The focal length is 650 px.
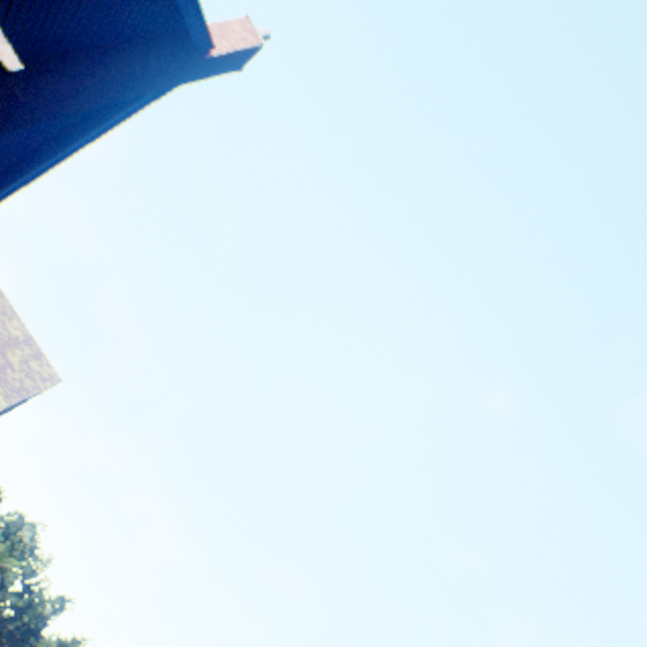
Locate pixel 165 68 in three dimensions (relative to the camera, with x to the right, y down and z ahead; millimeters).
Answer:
(-2798, -4482, 12490)

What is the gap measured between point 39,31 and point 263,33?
523 centimetres

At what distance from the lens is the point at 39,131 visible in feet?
45.4

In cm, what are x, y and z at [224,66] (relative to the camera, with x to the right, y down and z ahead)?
(-196, -510, 1404)

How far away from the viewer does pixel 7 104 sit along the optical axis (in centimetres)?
1057

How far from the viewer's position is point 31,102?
10.9m

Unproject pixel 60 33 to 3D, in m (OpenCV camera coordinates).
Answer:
(-4.00, -4.34, 10.77)

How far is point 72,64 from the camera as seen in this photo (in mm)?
11405

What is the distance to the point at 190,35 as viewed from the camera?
13.0m

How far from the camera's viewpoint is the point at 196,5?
1106cm

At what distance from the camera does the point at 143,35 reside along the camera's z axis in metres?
12.3

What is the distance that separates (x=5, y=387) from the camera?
23616 millimetres

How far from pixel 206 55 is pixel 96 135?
305cm

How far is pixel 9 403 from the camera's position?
23.2 m
